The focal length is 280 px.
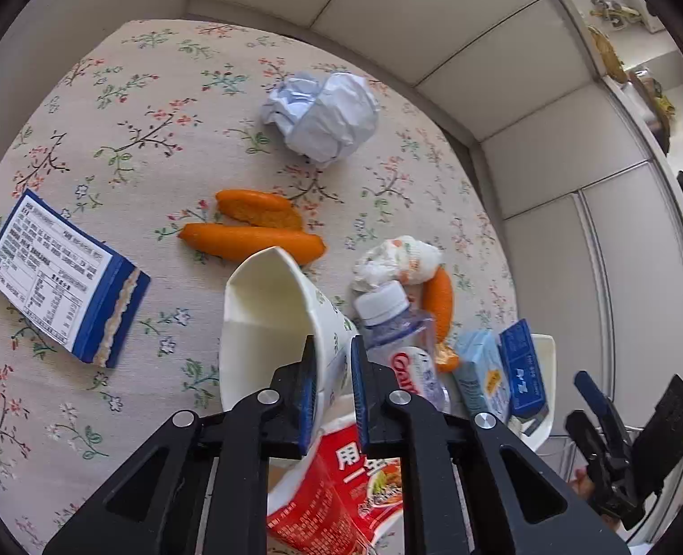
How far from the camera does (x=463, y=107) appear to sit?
805 millimetres

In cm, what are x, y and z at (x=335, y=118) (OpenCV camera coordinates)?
(-0.3, -9.2, 14.1)

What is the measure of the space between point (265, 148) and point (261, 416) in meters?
0.17

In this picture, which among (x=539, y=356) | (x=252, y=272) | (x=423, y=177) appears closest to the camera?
(x=252, y=272)

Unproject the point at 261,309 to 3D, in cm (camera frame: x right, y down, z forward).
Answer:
(-3.5, 1.4, 11.8)

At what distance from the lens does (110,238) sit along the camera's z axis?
0.371 ft

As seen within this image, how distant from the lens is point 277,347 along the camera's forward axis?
0.12 metres

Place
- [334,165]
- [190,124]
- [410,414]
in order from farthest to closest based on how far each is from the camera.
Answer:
[334,165] > [190,124] > [410,414]

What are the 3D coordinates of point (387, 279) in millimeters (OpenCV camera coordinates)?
(32, 2, 189)

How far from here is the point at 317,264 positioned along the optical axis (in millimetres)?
186

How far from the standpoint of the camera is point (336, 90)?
136mm

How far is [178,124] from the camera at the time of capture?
14.2 cm

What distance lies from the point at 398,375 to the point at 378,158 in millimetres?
188

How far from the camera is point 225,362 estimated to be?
0.11 metres

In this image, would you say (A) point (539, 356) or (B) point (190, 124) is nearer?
(B) point (190, 124)

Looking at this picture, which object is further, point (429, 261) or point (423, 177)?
point (423, 177)

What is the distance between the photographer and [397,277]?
193 millimetres

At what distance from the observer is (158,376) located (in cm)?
11.5

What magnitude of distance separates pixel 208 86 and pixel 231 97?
0.077 feet

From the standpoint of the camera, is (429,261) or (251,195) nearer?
(251,195)

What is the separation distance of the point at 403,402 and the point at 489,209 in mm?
1065

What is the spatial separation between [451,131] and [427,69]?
33.3cm

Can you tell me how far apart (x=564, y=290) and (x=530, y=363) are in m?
0.60
